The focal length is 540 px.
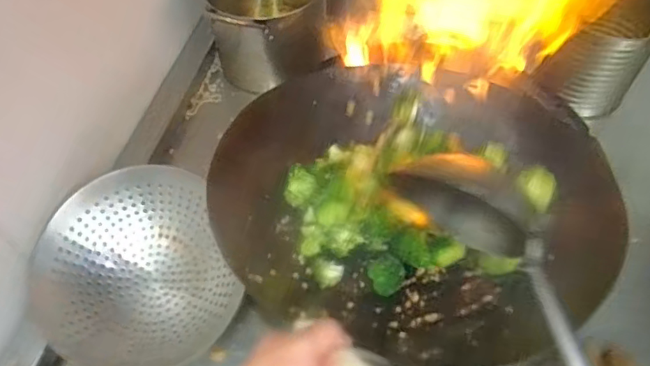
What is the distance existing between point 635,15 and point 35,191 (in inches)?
37.71

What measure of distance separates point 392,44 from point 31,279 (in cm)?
60.1

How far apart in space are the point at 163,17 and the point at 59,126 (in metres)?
0.320

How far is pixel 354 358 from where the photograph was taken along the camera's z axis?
396 millimetres

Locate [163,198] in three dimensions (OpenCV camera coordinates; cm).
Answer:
(-24.4, 2.3, 78.7)

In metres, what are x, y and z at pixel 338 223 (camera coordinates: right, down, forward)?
(0.015, 0.050, 0.656)

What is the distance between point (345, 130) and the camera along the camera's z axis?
77.1cm

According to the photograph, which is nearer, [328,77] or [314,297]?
[314,297]

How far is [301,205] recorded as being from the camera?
68.6 cm

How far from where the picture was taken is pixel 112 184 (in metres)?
0.772

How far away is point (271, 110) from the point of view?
27.36 inches

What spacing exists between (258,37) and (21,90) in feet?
1.382

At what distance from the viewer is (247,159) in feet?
2.153

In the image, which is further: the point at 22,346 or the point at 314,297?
the point at 22,346

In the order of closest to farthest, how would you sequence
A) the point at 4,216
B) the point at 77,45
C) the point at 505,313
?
the point at 505,313, the point at 4,216, the point at 77,45

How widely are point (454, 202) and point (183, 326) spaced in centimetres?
42.2

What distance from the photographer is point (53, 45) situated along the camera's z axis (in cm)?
69.4

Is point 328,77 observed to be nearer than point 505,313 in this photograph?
No

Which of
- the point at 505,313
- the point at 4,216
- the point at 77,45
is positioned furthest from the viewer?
the point at 77,45

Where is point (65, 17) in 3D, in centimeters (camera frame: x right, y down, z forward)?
(-35.0, -22.3, 70.4)

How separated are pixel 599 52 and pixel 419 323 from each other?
1.917 ft

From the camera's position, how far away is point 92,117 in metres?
0.792

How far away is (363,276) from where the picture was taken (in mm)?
640
